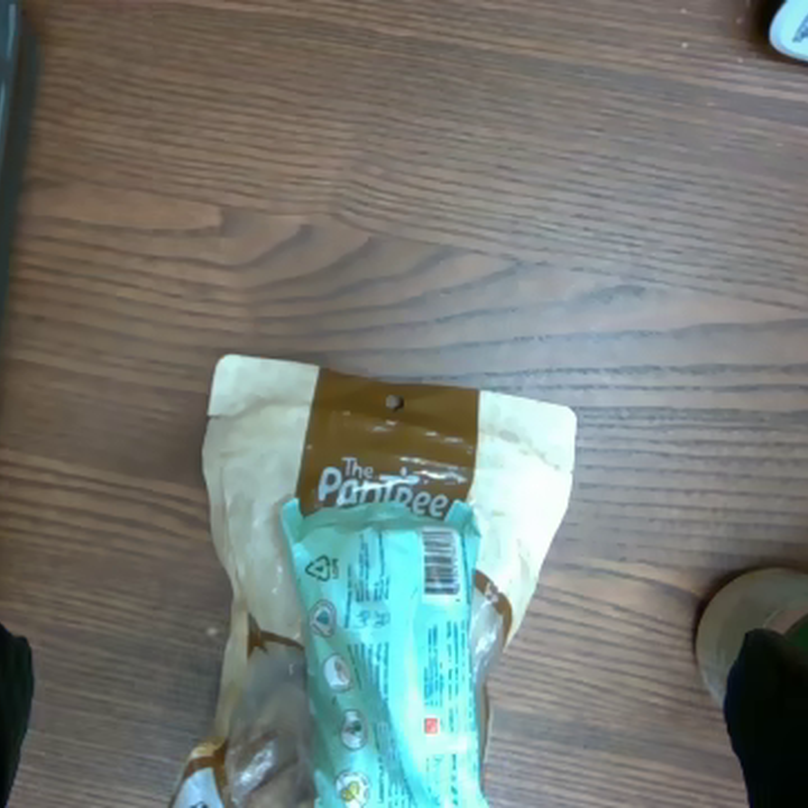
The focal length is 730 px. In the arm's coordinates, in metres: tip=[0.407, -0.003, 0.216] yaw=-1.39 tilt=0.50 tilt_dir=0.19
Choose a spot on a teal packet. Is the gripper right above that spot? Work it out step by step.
Teal packet: at (384, 559)
Where the gripper would land: (371, 514)
Error right in the image ≈ 0.005 m
Error up in the image ≈ -0.015 m
Image right, in the arm's axes = (cos(yaw), sin(yaw)) = (cos(-1.39), sin(-1.39)) = (0.180, -0.984)
Image up, in the arm's axes = (-sin(yaw), cos(yaw)) = (0.984, 0.180)
Move = error right × image right + error up × image up = 0.005 × (0.180, -0.984) + (-0.015) × (0.984, 0.180) = (-0.014, -0.008) m
New position = tip + move = (0.407, -0.003) + (-0.014, -0.008) = (0.393, -0.011) m
Length of the move = √((-0.014)² + (-0.008)²) = 0.016 m
Lined up (within 0.02 m)? 0.016 < 0.02, so yes
